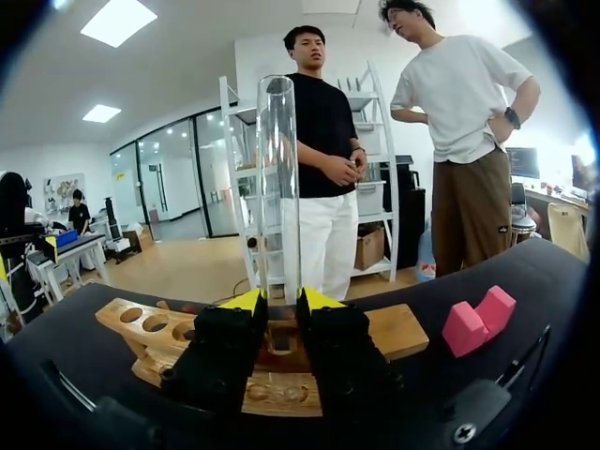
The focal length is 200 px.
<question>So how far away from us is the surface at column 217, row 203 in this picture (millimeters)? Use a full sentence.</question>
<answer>The estimated depth of the surface at column 217, row 203 from the camera is 3319 mm.</answer>
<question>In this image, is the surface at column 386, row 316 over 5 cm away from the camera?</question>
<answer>yes</answer>
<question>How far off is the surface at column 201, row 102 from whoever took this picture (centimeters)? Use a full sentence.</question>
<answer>Along the camera's viewing axis, the surface at column 201, row 102 is 279.2 cm out.</answer>
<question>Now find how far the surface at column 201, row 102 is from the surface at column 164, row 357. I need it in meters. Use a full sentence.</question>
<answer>distance from the surface at column 164, row 357 to the surface at column 201, row 102 is roughly 3.701 m</answer>
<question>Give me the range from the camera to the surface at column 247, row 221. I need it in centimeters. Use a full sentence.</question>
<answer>From where the picture was taken, the surface at column 247, row 221 is about 144.7 cm away.</answer>
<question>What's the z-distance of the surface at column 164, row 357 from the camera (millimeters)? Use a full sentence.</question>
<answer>The surface at column 164, row 357 lies at roughly 130 mm from the camera.</answer>
